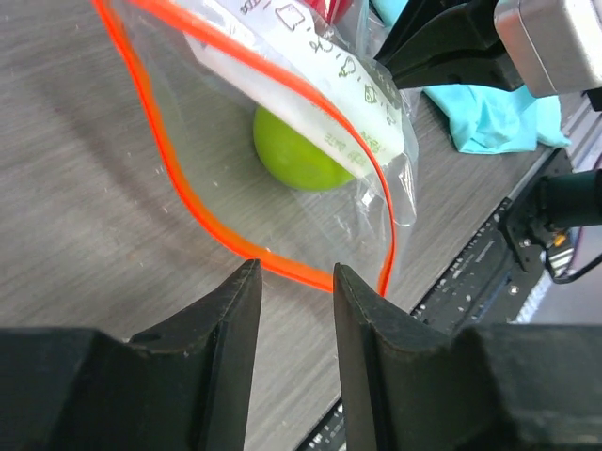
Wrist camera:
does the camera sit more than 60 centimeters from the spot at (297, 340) no
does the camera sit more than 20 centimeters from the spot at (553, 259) yes
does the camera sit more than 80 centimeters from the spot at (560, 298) no
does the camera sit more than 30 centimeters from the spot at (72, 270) no
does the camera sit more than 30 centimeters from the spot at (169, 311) no
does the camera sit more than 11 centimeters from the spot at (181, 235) yes
